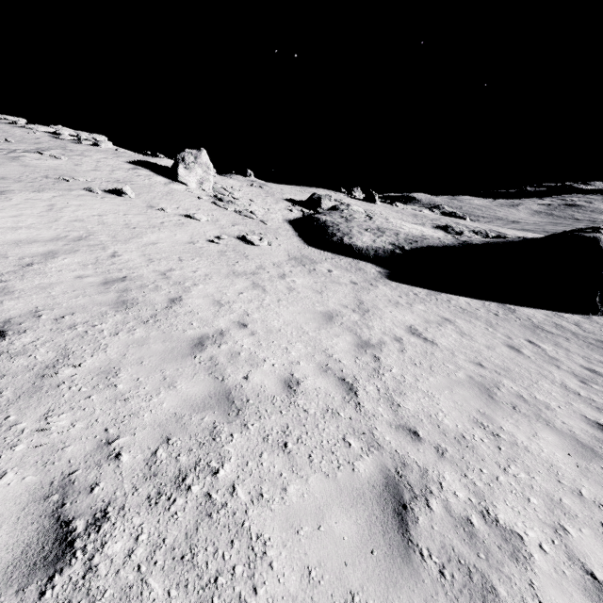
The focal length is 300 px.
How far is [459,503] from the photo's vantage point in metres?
3.46

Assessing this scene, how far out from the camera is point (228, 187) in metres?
28.5

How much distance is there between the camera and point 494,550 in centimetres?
300

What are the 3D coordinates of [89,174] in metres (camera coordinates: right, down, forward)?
(-13.79, -8.26, 19.66)

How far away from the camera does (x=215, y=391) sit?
15.0 feet

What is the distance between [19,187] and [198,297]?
1328cm

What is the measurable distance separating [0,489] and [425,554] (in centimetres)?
398

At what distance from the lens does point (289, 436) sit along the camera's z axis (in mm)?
3963

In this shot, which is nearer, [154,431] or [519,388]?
[154,431]

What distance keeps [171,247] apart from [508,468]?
492 inches

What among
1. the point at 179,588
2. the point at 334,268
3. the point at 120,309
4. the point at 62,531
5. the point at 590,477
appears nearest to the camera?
the point at 179,588

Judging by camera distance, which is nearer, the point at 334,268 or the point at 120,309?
the point at 120,309

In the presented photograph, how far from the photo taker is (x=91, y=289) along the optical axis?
734 cm

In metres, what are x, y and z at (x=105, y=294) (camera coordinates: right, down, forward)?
(-4.68, -0.17, 7.22)

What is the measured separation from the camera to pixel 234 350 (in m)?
5.84

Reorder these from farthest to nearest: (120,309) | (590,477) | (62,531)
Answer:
(120,309) → (590,477) → (62,531)

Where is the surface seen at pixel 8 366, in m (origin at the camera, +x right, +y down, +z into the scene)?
(-4.19, 0.92, 4.32)

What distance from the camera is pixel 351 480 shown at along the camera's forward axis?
137 inches

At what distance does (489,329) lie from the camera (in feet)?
36.3

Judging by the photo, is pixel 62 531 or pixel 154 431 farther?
pixel 154 431

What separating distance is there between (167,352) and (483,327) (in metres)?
10.8

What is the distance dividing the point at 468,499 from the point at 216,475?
2924 millimetres

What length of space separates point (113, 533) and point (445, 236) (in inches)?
1144
